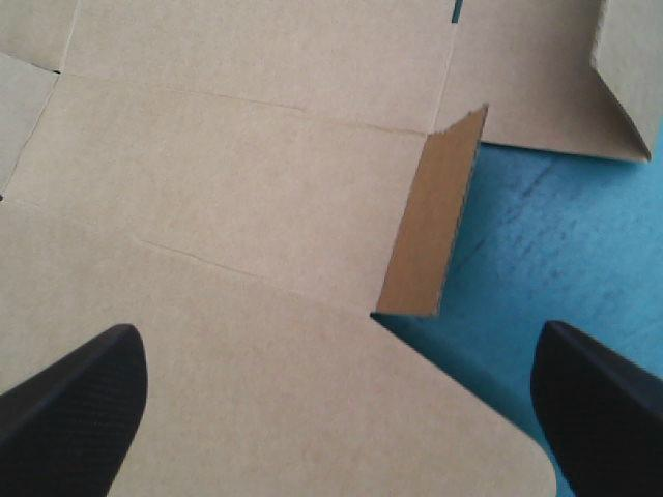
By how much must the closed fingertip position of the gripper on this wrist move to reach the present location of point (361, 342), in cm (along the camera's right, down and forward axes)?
(1.5, 3.0, 14.8)

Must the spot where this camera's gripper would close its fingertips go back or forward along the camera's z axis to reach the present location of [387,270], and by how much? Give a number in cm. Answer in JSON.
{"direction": "forward", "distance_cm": 14.7}

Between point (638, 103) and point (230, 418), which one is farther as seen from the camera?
point (230, 418)

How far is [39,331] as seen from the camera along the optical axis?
34.3cm

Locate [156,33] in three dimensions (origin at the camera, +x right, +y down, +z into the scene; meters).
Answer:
(-0.115, -0.127, 0.344)

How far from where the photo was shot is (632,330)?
9.14 inches

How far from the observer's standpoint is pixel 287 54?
0.308m

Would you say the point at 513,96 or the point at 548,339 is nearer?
the point at 548,339

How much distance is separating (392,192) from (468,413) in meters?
0.117

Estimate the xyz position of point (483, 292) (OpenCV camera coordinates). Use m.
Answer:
(0.076, 0.034, 0.255)

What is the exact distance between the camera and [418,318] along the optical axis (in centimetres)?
26.4

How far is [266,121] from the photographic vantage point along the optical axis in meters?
0.306

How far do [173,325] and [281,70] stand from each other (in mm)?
167

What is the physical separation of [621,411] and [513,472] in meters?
0.178

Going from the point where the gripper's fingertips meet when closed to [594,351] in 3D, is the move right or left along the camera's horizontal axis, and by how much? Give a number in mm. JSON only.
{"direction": "right", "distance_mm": 51}

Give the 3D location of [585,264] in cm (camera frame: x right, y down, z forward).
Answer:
(12.0, 1.9, 24.2)

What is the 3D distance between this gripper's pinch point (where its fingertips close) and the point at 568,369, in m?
0.050

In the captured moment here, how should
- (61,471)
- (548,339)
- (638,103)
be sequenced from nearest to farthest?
(61,471)
(548,339)
(638,103)

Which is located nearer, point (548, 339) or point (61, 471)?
point (61, 471)

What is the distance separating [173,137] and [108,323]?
125 mm

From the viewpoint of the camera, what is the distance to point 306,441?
0.903 ft

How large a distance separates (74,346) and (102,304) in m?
0.033

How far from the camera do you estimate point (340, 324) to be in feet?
0.903

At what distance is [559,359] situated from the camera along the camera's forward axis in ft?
0.357

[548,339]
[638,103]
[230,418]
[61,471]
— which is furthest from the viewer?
[230,418]

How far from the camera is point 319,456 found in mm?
272

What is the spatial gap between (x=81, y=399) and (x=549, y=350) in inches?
3.76
